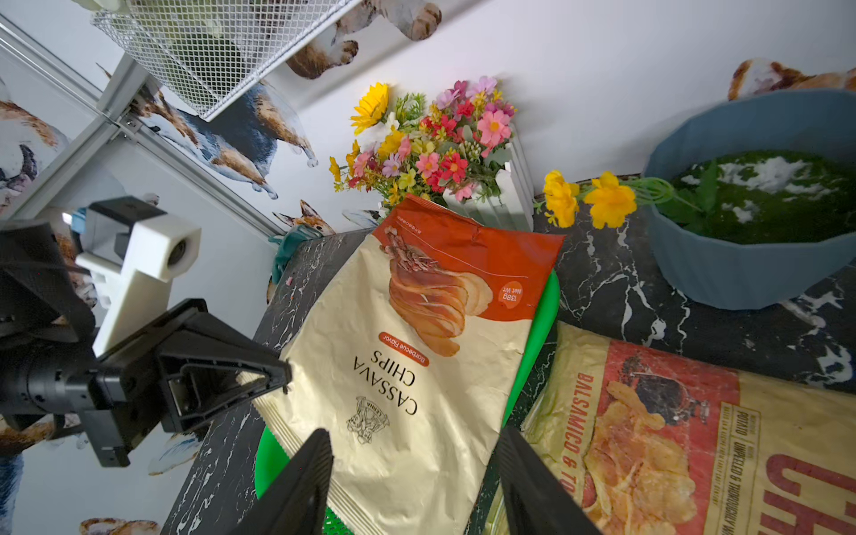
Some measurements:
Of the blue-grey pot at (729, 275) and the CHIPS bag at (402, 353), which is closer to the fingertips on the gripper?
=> CHIPS bag
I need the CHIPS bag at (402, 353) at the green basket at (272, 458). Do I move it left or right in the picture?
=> left
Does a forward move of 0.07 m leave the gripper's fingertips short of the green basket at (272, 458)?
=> yes
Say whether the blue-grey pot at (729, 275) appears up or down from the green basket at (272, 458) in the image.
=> up
